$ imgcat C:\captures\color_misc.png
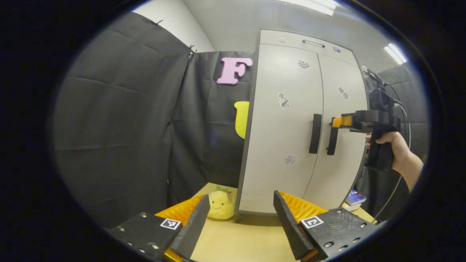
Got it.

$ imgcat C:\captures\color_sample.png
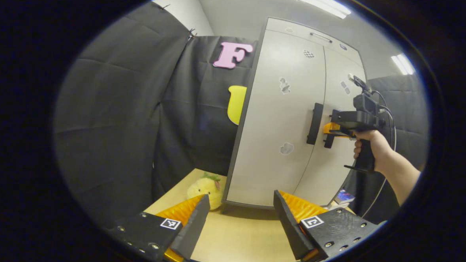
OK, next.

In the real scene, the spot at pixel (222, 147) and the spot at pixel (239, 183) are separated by 52.8 centimetres, point to point.
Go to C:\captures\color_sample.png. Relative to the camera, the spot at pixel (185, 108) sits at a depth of 91.2 centimetres.
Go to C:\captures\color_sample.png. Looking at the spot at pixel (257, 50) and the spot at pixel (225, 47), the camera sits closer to the spot at pixel (257, 50).
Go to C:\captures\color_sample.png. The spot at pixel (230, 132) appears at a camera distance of 93.2 centimetres.
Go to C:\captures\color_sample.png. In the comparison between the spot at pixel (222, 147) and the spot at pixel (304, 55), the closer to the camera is the spot at pixel (304, 55).
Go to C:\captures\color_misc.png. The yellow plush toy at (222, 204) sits 51.4 centimetres from the camera.
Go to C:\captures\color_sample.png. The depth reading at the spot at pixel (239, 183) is 44.4 centimetres.
